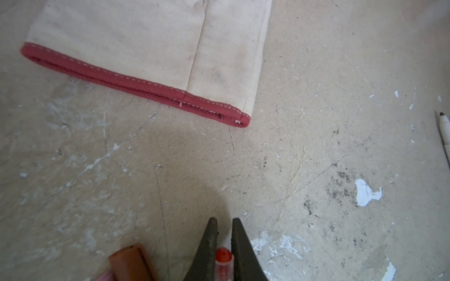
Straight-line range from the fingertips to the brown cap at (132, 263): 1.9 in.
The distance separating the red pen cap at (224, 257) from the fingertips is 0.6 in.
